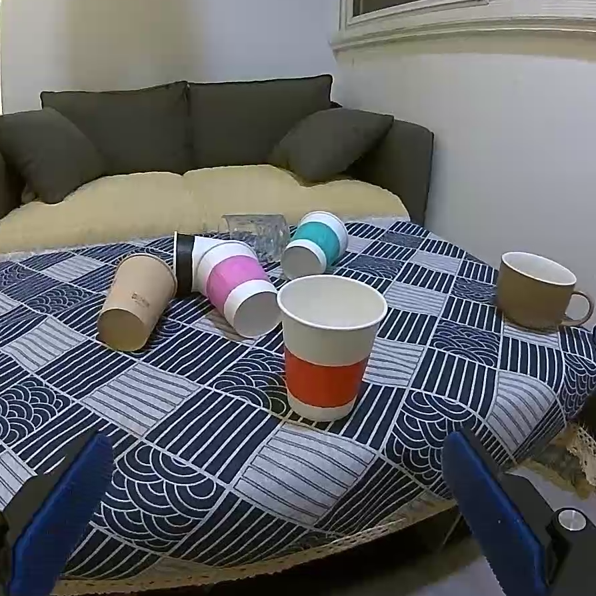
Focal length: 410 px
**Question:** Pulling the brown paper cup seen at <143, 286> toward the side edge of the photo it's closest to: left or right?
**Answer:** Left.

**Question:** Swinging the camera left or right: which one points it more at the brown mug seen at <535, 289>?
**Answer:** Right.

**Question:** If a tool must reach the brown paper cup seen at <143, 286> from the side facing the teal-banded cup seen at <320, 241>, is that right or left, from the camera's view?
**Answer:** Right.

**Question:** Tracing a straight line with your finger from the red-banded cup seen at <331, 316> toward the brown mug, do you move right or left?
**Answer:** Right.

